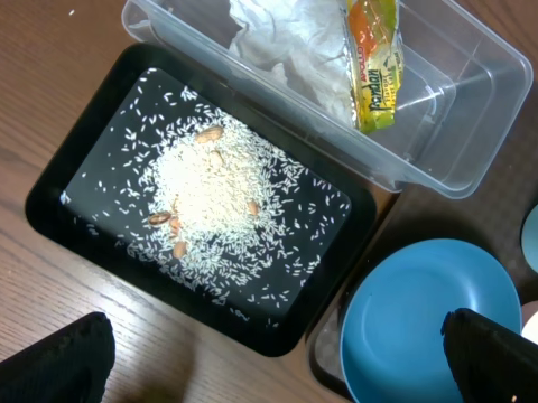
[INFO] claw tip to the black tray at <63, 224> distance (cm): 31
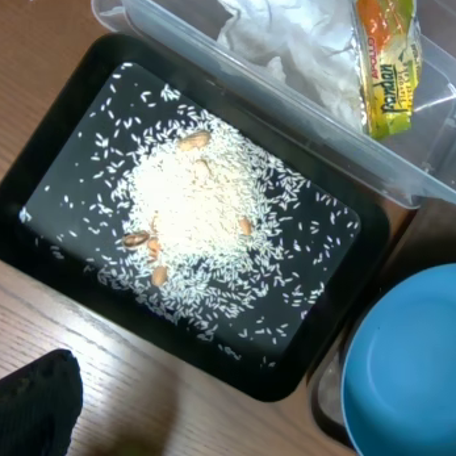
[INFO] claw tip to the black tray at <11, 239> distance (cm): 32
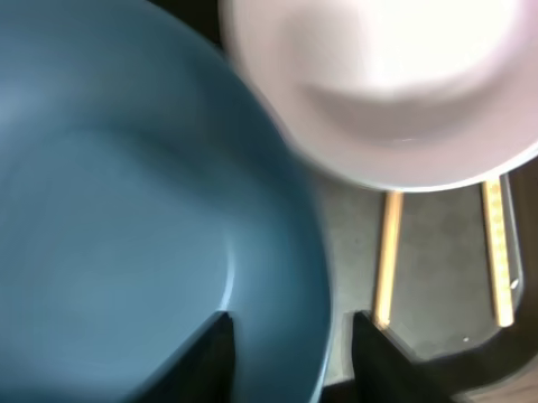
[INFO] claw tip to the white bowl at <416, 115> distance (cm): 11
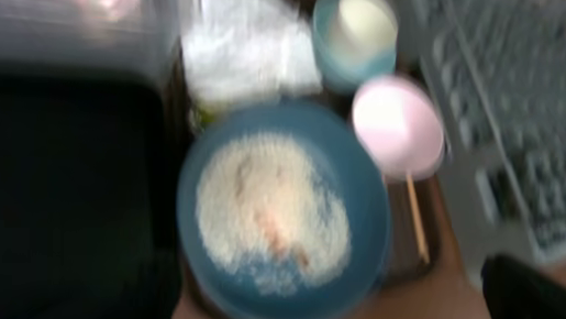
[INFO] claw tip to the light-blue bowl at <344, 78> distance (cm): 34
